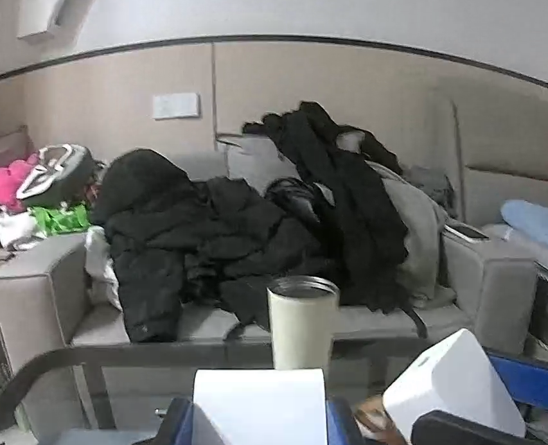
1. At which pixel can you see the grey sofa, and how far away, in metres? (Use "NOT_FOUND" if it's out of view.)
(392, 322), 0.88 m
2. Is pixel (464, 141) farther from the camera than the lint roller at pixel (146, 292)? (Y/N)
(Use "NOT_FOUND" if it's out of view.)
NOT_FOUND
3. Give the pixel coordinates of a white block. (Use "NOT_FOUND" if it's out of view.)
(260, 431)
